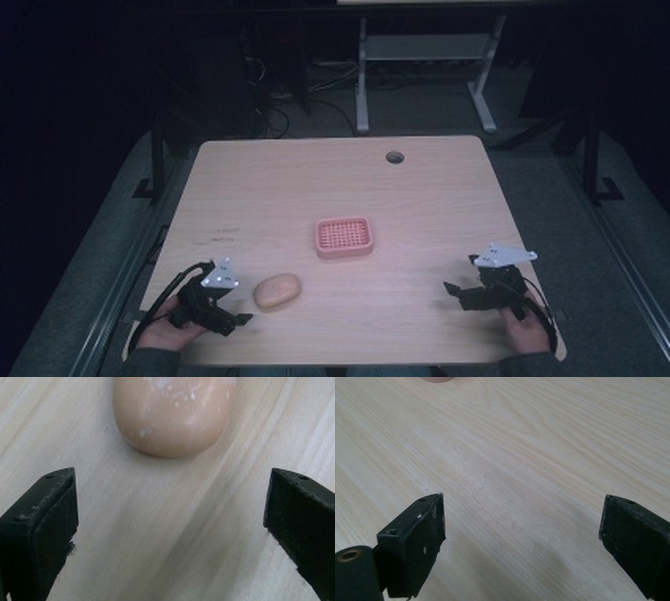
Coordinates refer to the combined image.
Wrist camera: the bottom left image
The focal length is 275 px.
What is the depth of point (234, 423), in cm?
14.0
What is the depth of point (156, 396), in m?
0.116
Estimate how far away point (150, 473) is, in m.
0.137
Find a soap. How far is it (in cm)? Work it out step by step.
Location: (175, 383)
Opposite edges: (114, 386), (235, 386)
Size in the image = 235 - 114 = 121 px
True size ≈ 5.4 cm
Depth = focal length × true size / size in the image = 275 × 5.4 / 121 = 12.3 cm
